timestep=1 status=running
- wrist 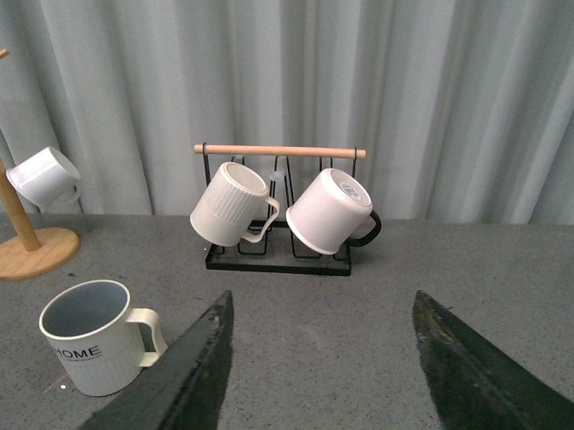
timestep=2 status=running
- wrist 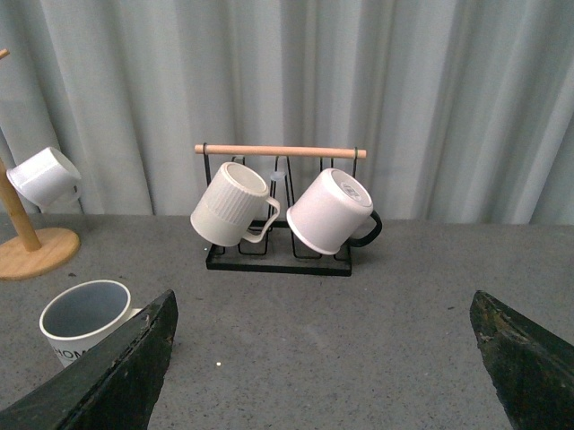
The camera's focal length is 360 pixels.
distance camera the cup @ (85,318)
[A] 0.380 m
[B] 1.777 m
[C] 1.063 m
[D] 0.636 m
[A] 0.380 m

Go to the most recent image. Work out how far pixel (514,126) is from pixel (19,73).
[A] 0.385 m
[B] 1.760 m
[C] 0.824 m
[C] 0.824 m

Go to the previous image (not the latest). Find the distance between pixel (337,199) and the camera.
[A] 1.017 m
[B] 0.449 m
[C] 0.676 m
[B] 0.449 m

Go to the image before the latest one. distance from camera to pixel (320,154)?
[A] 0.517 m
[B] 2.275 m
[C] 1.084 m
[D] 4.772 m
[A] 0.517 m

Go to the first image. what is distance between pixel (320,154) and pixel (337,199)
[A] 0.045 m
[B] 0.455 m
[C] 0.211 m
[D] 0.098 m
[D] 0.098 m

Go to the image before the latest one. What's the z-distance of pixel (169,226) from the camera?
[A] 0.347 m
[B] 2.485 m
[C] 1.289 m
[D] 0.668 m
[D] 0.668 m

